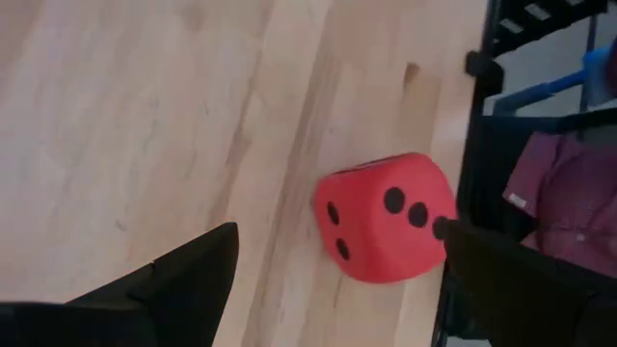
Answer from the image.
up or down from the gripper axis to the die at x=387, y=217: down
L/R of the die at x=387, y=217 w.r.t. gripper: right
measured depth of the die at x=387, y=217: 190 millimeters
